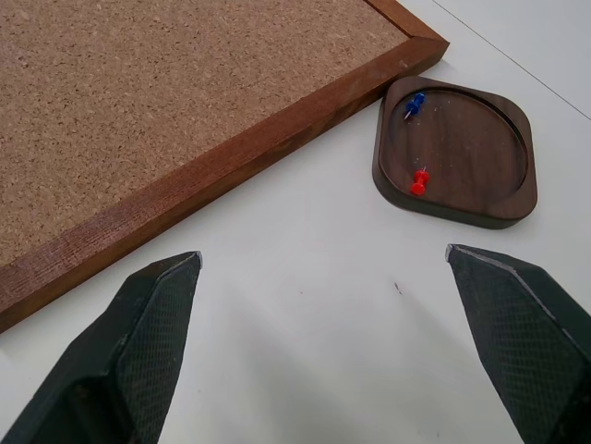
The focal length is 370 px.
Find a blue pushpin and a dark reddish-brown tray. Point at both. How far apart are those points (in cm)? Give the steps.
Blue pushpin: at (413, 106), depth ≈ 21.3 cm
Dark reddish-brown tray: at (468, 136), depth ≈ 21.0 cm
Gap across the image ≈ 3.6 cm
Depth gap = 21.3 - 21.0 = 0.3 cm
Distance = sqrt(gap across the image^2 + depth gap^2) = sqrt(3.6^2 + 0.3^2) = 3.6 cm
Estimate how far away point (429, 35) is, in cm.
24.1
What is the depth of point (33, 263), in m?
0.15
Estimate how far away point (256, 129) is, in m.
0.19
